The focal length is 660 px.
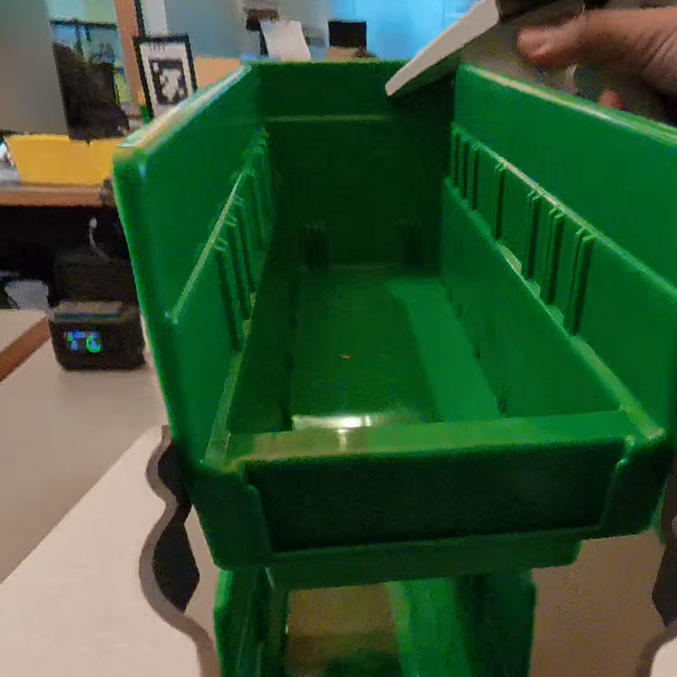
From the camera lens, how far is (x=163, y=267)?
0.421ft

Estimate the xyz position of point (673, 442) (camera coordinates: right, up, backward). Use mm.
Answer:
(68, -21, -124)

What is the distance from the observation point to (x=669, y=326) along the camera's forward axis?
4.89 inches

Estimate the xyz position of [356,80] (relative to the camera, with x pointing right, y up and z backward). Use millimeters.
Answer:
(13, 121, -372)

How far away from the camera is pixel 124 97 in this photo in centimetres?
483.0

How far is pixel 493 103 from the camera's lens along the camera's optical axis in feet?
0.87

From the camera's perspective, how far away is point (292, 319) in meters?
0.32

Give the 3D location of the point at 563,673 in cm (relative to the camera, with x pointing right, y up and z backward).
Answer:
(10.8, -16.2, -28.2)

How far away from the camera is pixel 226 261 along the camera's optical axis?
176 mm

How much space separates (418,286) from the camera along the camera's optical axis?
0.36 metres

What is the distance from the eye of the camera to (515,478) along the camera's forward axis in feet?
0.41

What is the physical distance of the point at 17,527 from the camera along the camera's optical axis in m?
0.43
